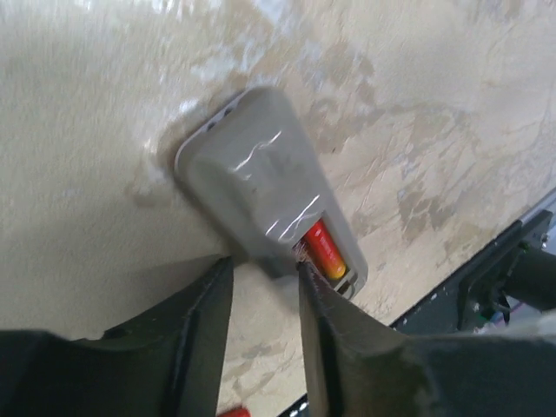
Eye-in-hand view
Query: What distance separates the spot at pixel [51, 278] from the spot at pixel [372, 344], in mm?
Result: ~104 mm.
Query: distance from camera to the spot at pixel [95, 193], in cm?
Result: ~11.0 cm.
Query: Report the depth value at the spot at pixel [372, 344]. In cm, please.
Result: ~6.5 cm.
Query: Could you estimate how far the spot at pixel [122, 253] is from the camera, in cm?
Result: ~12.2 cm.
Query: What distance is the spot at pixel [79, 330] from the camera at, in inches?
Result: ~4.8 in.
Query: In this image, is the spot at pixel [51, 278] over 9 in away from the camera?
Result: Nope.
